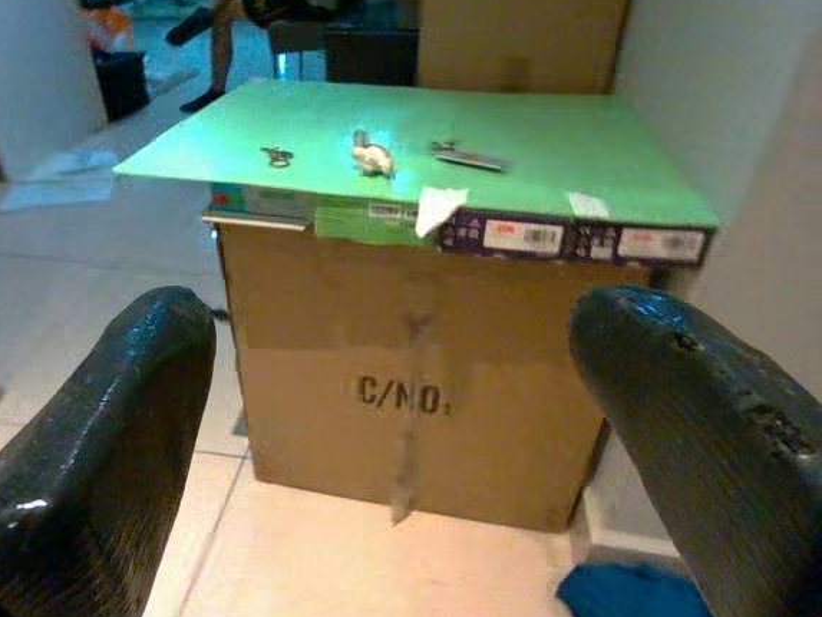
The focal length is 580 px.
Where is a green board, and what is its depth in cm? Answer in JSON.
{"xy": [507, 151], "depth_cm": 69.6}
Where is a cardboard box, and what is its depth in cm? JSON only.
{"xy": [406, 382], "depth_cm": 76.1}
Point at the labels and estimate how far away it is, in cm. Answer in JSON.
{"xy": [524, 237], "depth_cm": 56.0}
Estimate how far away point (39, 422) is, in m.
0.065
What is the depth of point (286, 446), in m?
0.889
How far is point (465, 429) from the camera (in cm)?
79.2
